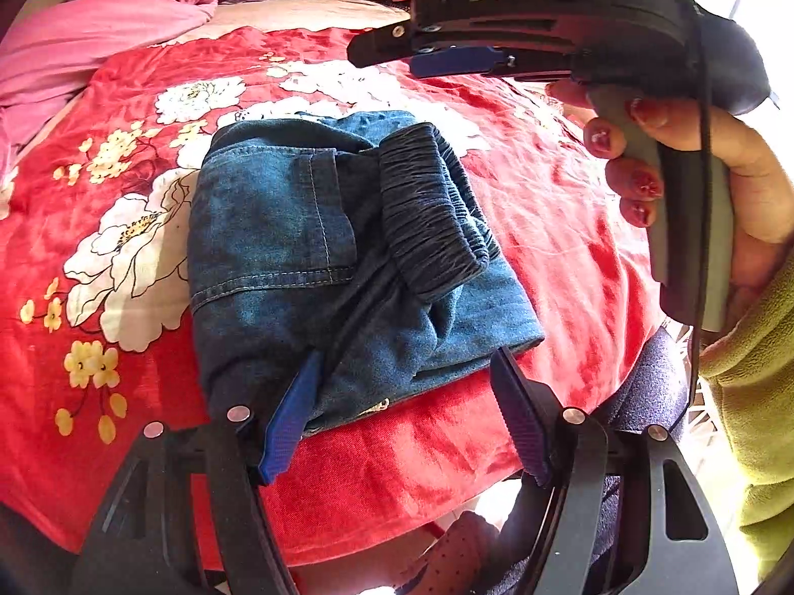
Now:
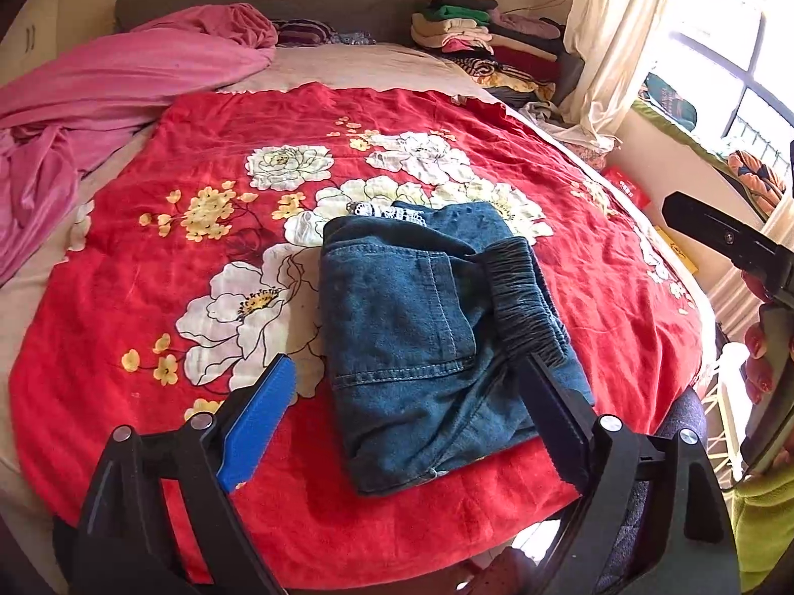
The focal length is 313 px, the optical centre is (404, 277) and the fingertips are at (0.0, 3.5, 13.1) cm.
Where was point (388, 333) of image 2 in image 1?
[246, 234]
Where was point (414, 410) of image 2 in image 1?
[271, 334]
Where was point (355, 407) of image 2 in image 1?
[206, 333]
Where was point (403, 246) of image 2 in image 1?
[287, 145]
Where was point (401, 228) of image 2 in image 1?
[288, 126]
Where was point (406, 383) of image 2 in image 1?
[259, 293]
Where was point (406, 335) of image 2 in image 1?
[265, 235]
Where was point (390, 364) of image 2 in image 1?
[241, 270]
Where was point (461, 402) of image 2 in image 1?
[338, 330]
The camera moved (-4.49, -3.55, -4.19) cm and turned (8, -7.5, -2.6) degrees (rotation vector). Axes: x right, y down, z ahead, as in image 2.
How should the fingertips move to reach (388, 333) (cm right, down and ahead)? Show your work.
Same point in image 1: (246, 234)
Lens distortion: too large to triangulate
Depth ≈ 17.9 cm
Right of the camera = (x - centre x) · depth / focal length = (388 - 404) · 17.9 / 313 = -0.9 cm
Down from the camera = (y - centre y) · depth / focal length = (333 - 277) · 17.9 / 313 = 3.2 cm
From the fingertips = (right, down, depth) - fingertips = (-0.9, 3.2, 17.9) - (0.0, 3.5, 13.1) = (-0.9, -0.3, 4.8) cm
Between the fingers? no
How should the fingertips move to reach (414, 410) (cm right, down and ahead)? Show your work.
Same point in image 1: (271, 334)
Lens distortion: too large to triangulate
Depth ≈ 15.2 cm
Right of the camera ≈ 0.5 cm
Down from the camera ≈ 6.9 cm
From the fingertips = (right, down, depth) - fingertips = (0.5, 6.9, 15.2) - (0.0, 3.5, 13.1) = (0.5, 3.4, 2.1) cm
Between the fingers? no
